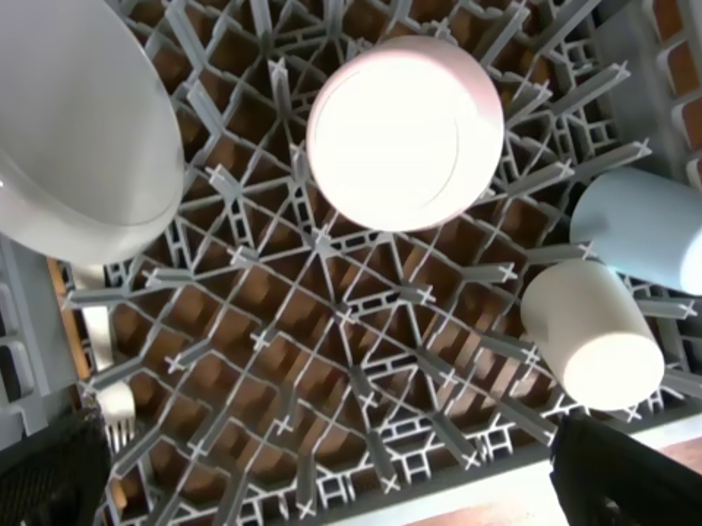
distance from camera to the upturned pink bowl near (405, 132)? Round it.

10 in

Not the pixel distance, the real one: how far is the upturned pink bowl near (405, 132) from the white cup near (594, 336)? Round it.

6 in

Work out how far the white cup near (594, 336) is from the camera's viewpoint. Round it.

11 in

Given the upright plate near (15, 119) and the light-blue cup near (667, 231), return the one farther from the camera.

the light-blue cup

Roughly how far is the point at (160, 256) from the white fork near (116, 401) in the actual scene? Round it.

4 in

Compared with the point at (359, 89), is the point at (160, 256) farther from the camera? Write 1 for yes and 0 for no.

1

how far away is the white fork near (116, 401) from the camera in this shot
Round it.

13 in

